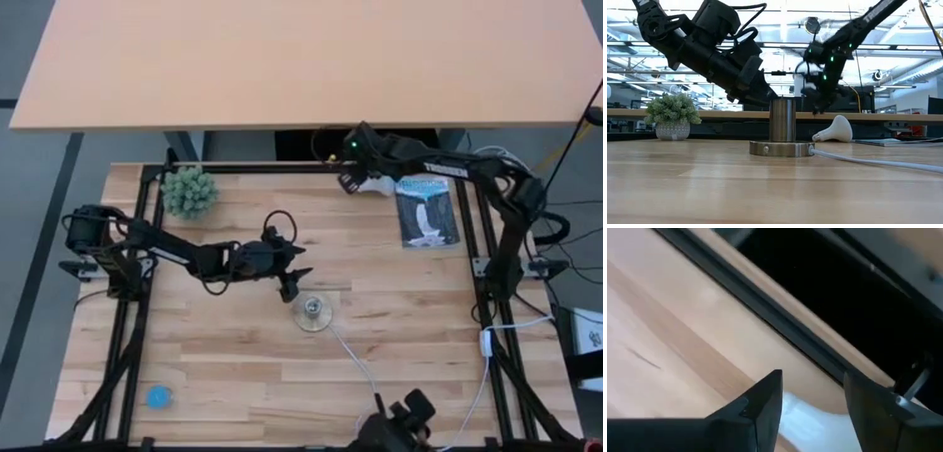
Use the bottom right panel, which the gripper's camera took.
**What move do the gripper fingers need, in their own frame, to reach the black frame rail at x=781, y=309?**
left 1.0 in, up 0.7 in, forward 3.2 in

